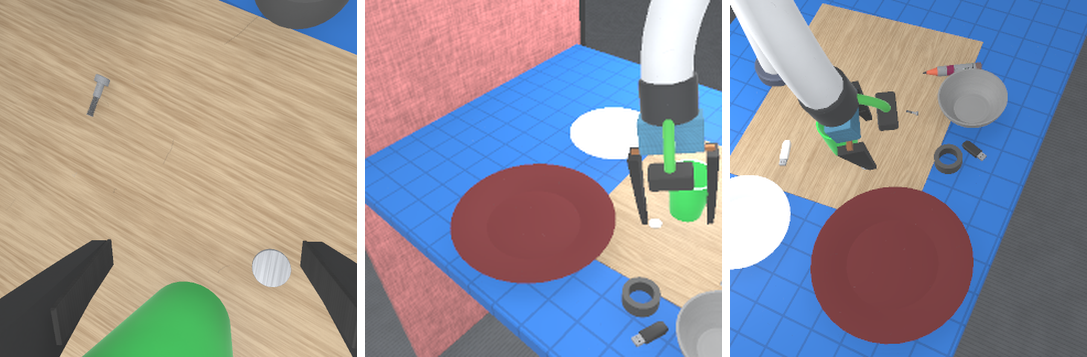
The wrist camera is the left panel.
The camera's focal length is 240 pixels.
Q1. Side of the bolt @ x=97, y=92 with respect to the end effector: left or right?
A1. Should be left.

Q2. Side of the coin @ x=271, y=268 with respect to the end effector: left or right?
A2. Should be right.

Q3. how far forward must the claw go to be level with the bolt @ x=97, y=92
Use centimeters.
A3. Still 4.2 centimeters.

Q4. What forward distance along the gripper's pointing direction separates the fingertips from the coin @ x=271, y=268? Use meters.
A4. Around 0.012 meters to go.

